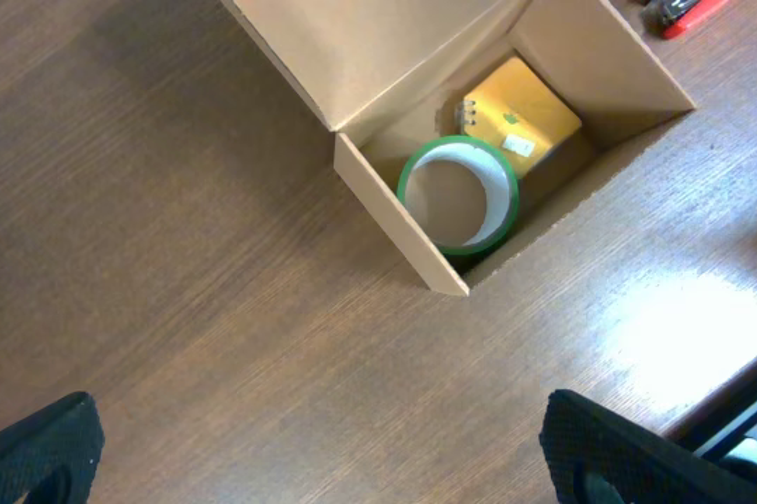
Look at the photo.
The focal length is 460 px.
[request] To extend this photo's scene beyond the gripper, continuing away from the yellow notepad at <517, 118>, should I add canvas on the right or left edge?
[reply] left
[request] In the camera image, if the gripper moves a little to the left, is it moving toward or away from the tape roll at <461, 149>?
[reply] away from
